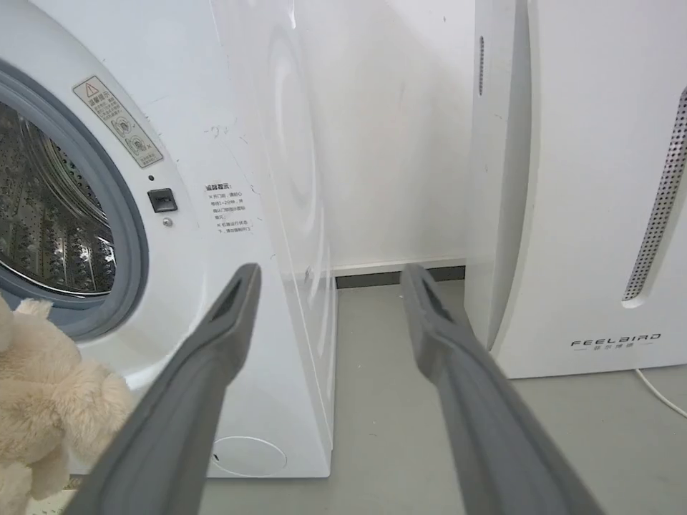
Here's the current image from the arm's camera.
Who's farther from the camera here, the surface at <444, 328> or the surface at <120, 260>? Answer: The surface at <120, 260>.
Kindly provide the distance between the surface at <134, 23> and the surface at <120, 260>. I need it in cm. No need to be exact. Answer: 22 centimeters.
For the surface at <479, 306> and the surface at <92, 47>, whose distance to the camera is larger? Answer: The surface at <479, 306>.
depth of the surface at <110, 94>
I need it in cm. No need to be exact. Answer: 27 centimeters.
The surface at <134, 23> vs the surface at <351, 97>: is the first one farther from the camera? Reply YES or NO. Answer: NO.
